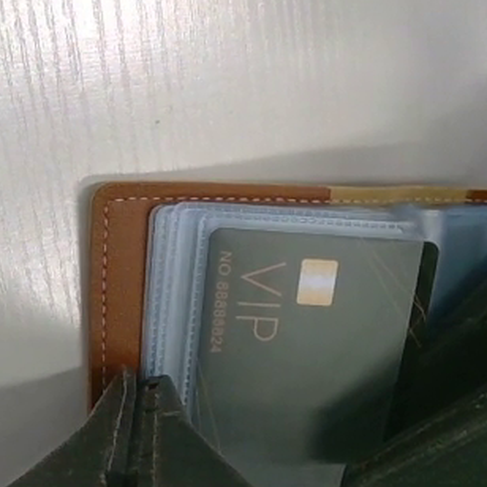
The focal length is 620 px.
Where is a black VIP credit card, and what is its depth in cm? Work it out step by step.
Pixel: (313, 318)
Edge pixels: (200, 339), (402, 357)
Size in pixels = √((402 − 200)² + (357 − 339)²) = 203 px
Actual size ≈ 5.0 cm
Depth = focal length × actual size ÷ size in pixels = 620 × 5.0 ÷ 203 = 15.3 cm
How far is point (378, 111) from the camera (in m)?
0.171
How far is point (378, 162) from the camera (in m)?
0.176
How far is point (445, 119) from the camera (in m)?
0.185
